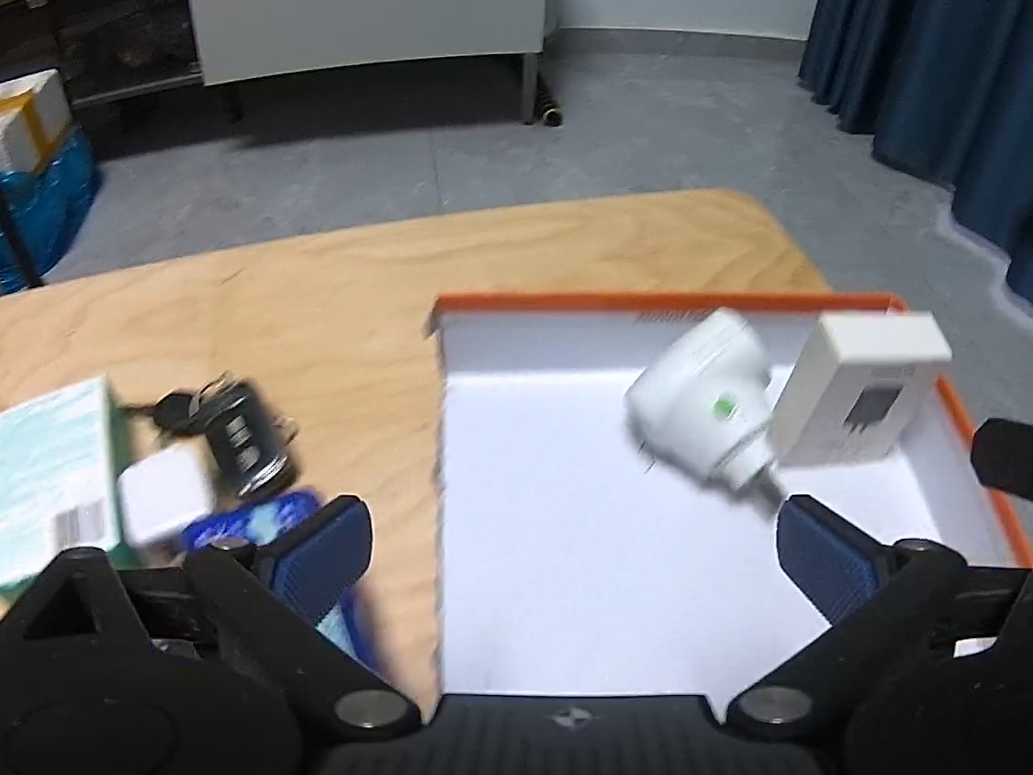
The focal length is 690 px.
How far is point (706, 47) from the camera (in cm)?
163.0
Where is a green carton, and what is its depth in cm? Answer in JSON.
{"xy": [52, 469], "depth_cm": 22.9}
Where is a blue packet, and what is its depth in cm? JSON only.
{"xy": [258, 519], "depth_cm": 22.8}
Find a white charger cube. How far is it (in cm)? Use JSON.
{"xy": [162, 501], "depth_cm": 23.3}
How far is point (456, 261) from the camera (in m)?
0.392
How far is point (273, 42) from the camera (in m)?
0.984
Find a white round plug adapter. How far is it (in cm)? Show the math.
Position in the image: (703, 405)
Edges: (628, 422), (772, 406)
Size in the image = √((772 - 628)² + (422 - 406)²) = 145 px
Real size ≈ 6.0 cm
Depth = focal length × real size / size in the image = 690 × 6.0 / 145 = 28.6 cm
